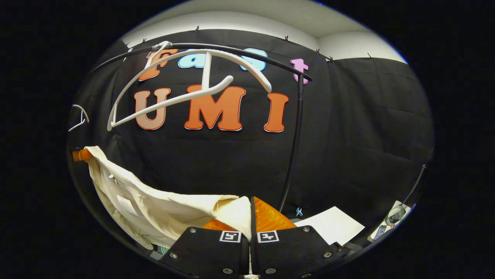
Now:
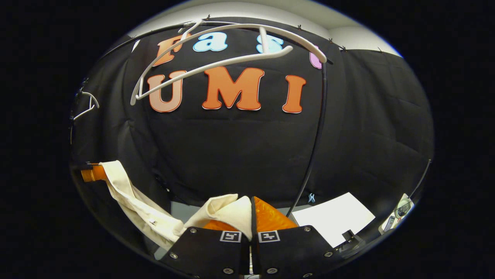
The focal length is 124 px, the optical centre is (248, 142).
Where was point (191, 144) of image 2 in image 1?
[174, 162]
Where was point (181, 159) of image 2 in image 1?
[165, 176]
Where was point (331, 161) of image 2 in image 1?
[317, 176]
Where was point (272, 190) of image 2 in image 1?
hidden
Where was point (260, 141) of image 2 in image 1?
[241, 160]
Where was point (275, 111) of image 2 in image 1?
[256, 131]
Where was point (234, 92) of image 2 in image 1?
[215, 112]
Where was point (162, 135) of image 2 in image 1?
[147, 152]
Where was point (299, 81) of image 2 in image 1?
[281, 99]
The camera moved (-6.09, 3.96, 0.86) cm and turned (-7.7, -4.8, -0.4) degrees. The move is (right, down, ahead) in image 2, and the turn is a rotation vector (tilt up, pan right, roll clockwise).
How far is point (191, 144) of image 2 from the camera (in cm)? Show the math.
Match in image 1: (174, 162)
Lens distortion: too large to triangulate
Estimated depth ≈ 84.7 cm
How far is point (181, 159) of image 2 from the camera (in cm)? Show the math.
Match in image 1: (165, 176)
Lens distortion: too large to triangulate
Estimated depth ≈ 87.6 cm
